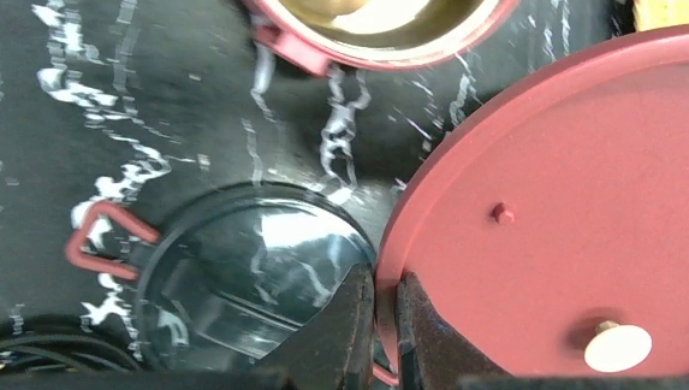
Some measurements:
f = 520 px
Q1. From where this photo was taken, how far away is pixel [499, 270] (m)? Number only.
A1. 0.143

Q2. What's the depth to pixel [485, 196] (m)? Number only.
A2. 0.129

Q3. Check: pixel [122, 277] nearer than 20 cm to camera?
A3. Nope.

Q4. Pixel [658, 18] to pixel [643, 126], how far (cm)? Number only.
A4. 24.3

